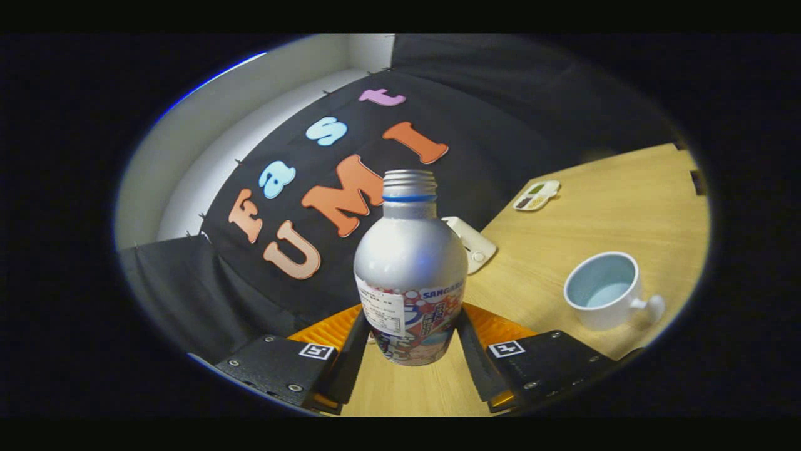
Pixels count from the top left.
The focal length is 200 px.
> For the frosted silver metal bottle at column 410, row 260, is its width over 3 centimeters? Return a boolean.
True
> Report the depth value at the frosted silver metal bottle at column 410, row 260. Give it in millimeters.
Approximately 91 millimeters.
